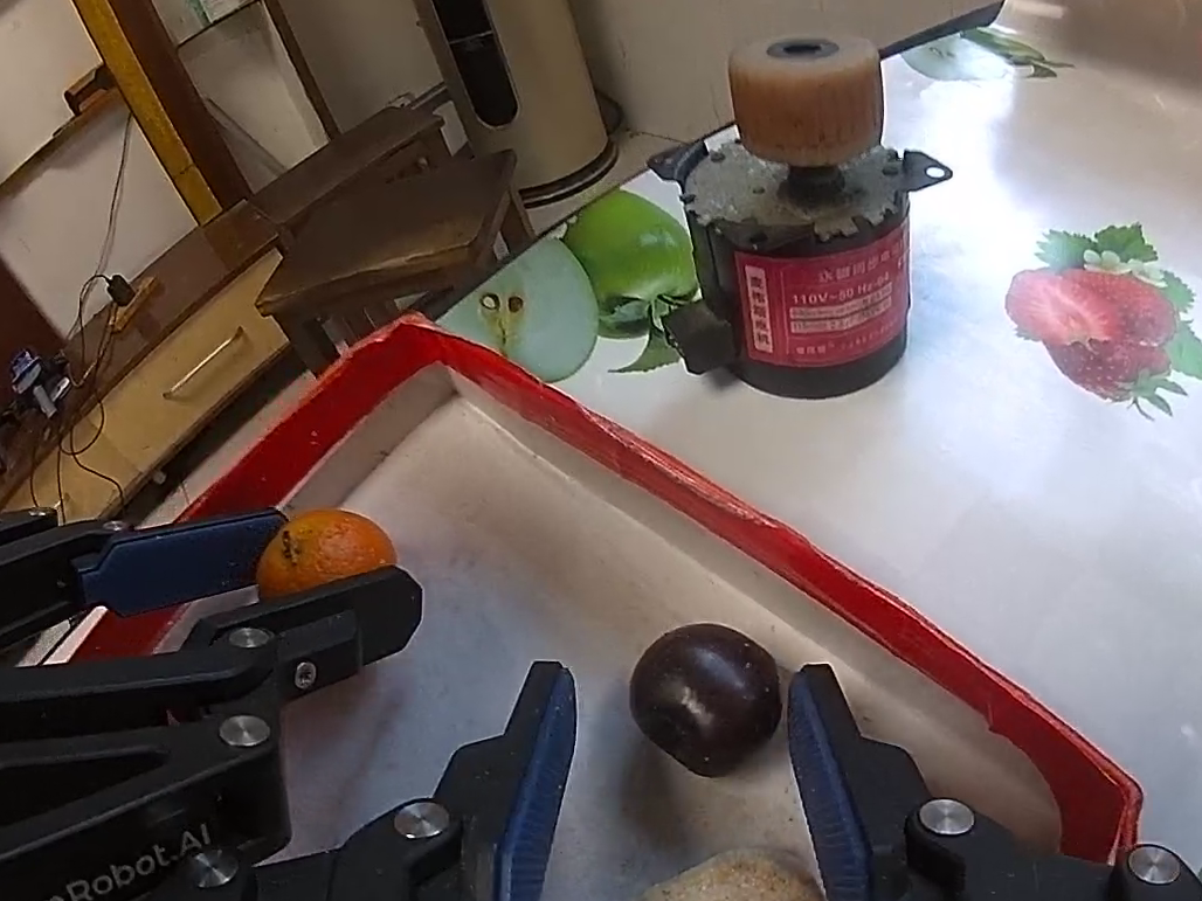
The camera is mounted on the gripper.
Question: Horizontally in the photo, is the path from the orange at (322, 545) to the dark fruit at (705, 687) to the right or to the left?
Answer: right

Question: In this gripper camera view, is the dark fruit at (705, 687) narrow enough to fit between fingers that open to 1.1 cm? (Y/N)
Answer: N

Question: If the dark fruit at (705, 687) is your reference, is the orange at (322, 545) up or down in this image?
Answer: up

